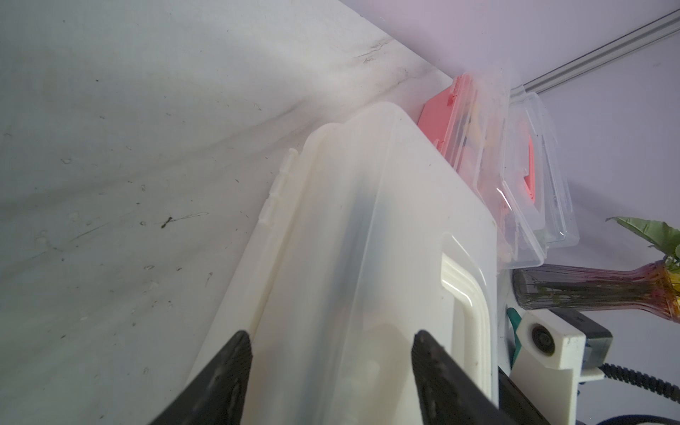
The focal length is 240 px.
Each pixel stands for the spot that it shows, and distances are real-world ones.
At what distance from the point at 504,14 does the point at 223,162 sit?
53.2 cm

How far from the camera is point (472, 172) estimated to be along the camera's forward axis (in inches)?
9.90

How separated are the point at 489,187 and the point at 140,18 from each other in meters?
0.313

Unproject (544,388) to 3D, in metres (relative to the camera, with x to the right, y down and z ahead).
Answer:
(0.171, 0.137, 0.194)

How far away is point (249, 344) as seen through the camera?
95mm

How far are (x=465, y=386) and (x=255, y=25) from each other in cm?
28.9

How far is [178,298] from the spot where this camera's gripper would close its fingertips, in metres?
0.118

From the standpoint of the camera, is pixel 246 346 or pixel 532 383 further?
pixel 532 383

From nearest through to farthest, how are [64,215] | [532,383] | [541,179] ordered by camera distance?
[64,215], [532,383], [541,179]

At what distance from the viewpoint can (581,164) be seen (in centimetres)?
57.2

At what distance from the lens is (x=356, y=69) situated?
31.6cm

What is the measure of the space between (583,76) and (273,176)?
2.600ft

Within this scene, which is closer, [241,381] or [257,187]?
[241,381]

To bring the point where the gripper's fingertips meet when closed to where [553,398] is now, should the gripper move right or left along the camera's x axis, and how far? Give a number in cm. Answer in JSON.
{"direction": "right", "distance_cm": 17.3}

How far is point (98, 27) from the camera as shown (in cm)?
15.3

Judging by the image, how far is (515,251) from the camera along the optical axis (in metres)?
0.267

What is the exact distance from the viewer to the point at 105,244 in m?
0.137

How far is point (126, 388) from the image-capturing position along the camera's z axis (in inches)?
5.23

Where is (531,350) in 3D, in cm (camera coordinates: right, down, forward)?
(16.1, 10.8, 19.5)

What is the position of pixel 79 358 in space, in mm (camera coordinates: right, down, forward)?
(-134, 73, 124)

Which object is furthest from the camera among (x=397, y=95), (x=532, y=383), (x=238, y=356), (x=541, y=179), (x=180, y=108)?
(x=397, y=95)

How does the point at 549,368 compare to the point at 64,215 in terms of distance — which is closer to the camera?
the point at 64,215

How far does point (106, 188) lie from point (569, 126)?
2.832ft

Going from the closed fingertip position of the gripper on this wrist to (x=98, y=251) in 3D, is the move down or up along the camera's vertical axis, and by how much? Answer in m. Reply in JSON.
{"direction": "up", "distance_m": 0.028}

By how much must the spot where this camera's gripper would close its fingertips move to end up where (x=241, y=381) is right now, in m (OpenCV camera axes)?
(-0.034, 0.007, -0.010)

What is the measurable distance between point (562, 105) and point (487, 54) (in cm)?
27.2

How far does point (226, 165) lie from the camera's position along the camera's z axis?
0.189 m
